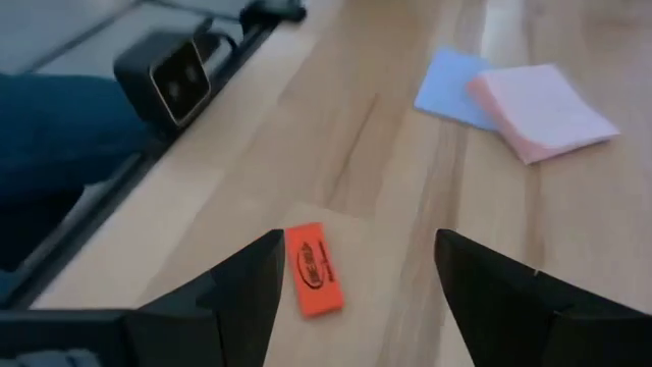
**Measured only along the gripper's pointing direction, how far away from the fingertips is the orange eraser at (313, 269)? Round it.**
4cm

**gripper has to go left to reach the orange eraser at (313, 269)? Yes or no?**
Yes

